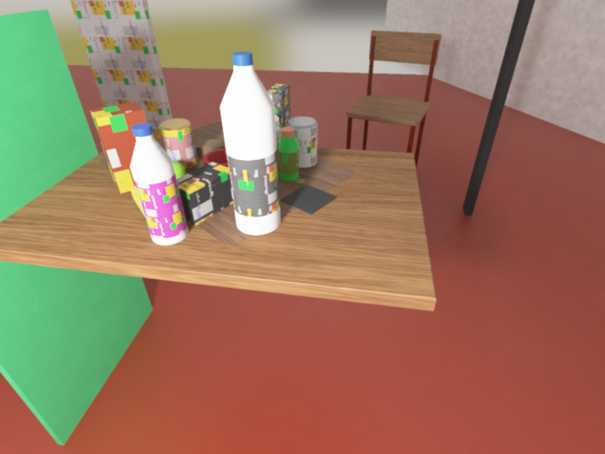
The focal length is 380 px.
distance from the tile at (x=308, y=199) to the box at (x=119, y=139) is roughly 42.1 centimetres
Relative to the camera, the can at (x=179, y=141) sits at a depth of 90.0 centimetres.
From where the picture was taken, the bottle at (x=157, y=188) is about 63.3 centimetres away.
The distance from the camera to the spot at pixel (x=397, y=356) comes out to 141.3 centimetres.
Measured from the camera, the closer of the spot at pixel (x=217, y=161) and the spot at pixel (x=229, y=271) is the spot at pixel (x=229, y=271).
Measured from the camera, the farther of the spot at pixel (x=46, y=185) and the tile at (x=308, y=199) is the spot at pixel (x=46, y=185).
